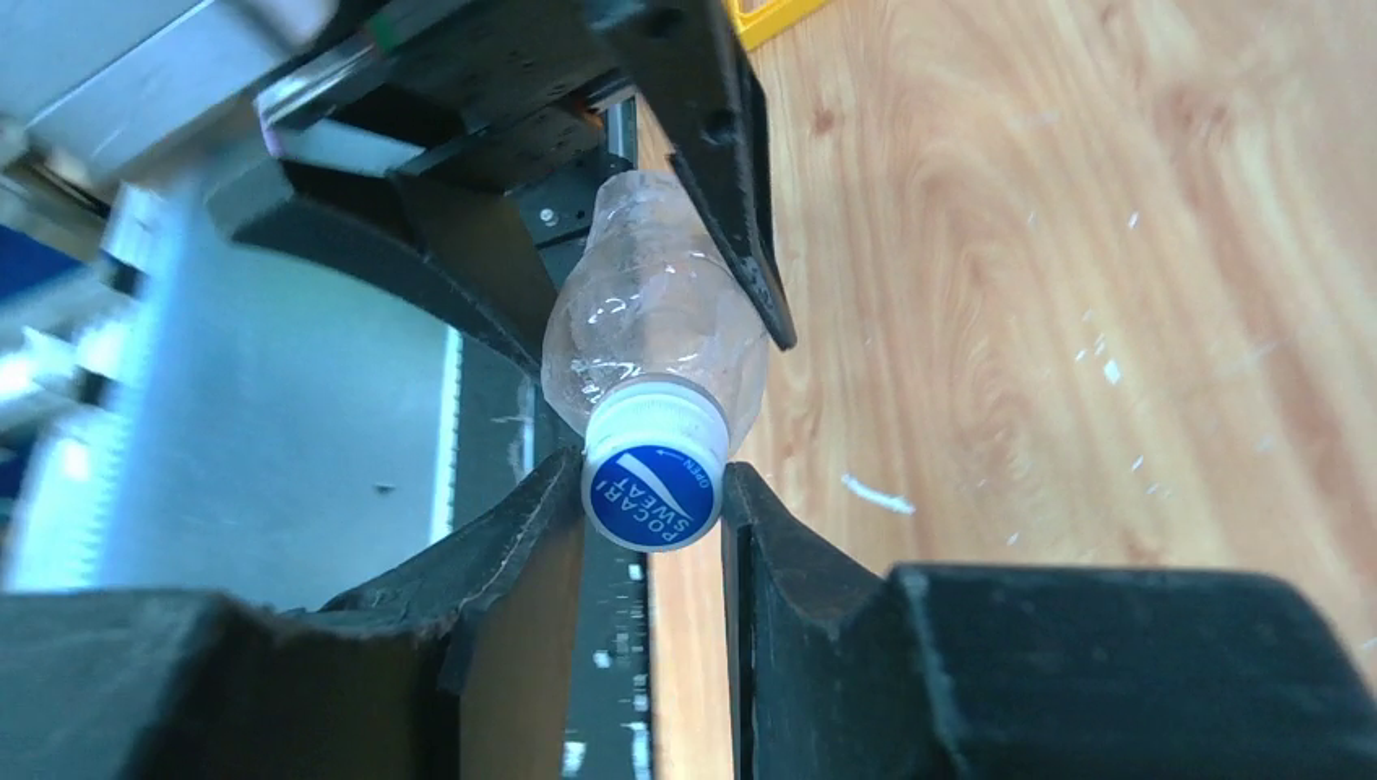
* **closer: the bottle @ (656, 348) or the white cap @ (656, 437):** white cap
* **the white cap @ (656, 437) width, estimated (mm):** 27
